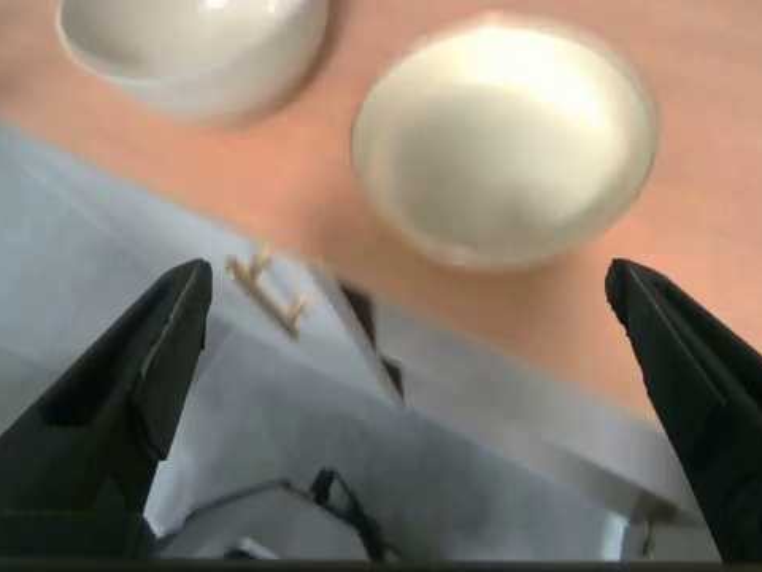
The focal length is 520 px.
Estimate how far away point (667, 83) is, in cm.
29.2
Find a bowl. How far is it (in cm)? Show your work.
Position in the image: (505, 129)
Edges: (391, 225), (621, 57)
Span in pixels = sqrt((621 - 391)**2 + (225 - 57)**2) = 285 px
True span ~ 14.4 cm
Distance from the camera = focal length * true span / span in pixels = 520 * 14.4 / 285 = 26.3 cm
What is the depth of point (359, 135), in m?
0.276
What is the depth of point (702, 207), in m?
0.251
